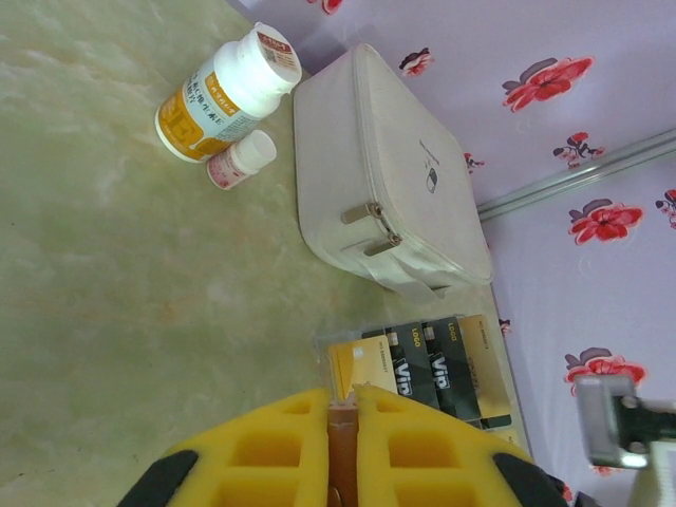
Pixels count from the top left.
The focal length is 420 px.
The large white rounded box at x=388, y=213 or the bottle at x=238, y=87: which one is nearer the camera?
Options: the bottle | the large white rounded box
the bottle
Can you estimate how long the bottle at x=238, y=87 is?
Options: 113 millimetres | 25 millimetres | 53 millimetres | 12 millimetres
113 millimetres
